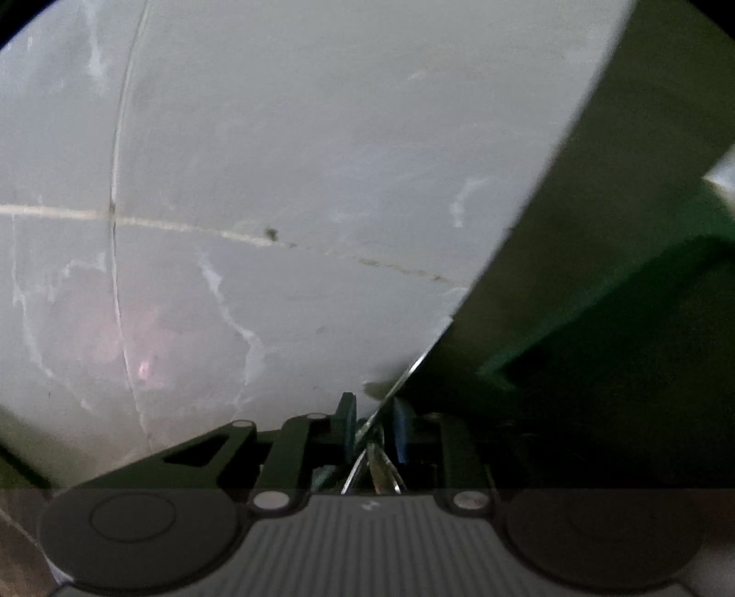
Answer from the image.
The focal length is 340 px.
Query: From this vantage point, how far off is pixel <638, 224>?
Result: roughly 6.6cm
Query: Let me know whether pixel <284, 485> is farther from the camera than 4cm. Write 1 for yes and 0 for no.
Result: 1
Query: Which of these two is further from the camera: pixel <322, 373>, pixel <602, 154>?
Result: pixel <322, 373>
